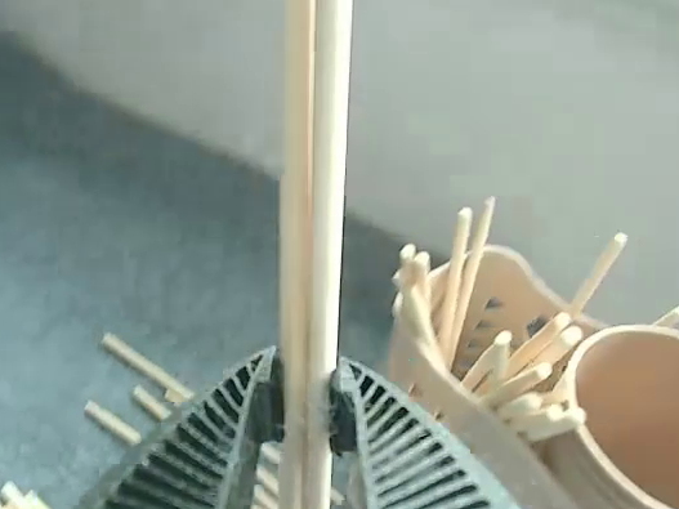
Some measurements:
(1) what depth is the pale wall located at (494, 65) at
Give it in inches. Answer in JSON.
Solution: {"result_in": 15.4}
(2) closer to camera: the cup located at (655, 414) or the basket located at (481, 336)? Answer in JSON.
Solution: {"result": "cup"}
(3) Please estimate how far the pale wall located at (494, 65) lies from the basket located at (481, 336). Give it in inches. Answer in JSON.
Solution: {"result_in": 7.7}
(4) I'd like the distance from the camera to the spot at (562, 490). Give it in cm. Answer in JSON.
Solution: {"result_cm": 19.3}
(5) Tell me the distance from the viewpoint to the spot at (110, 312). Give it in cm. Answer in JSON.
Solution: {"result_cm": 42.0}
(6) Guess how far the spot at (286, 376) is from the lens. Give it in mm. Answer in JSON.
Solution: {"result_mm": 126}
